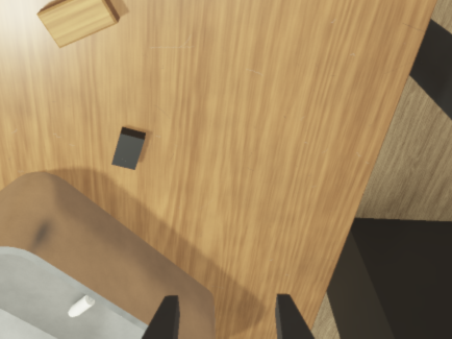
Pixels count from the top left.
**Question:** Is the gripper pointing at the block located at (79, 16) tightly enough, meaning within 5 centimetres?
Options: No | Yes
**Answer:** No

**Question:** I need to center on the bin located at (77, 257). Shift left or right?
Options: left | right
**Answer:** left

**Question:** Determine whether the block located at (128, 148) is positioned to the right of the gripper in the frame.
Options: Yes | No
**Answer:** No

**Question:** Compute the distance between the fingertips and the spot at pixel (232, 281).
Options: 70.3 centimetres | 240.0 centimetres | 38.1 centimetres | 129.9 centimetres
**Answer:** 38.1 centimetres

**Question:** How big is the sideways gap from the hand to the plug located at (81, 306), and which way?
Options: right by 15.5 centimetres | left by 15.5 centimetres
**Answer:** left by 15.5 centimetres

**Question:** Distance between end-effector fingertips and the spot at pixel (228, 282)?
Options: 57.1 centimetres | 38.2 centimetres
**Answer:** 38.2 centimetres

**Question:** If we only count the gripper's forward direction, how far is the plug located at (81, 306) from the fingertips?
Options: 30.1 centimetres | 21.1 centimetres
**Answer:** 21.1 centimetres

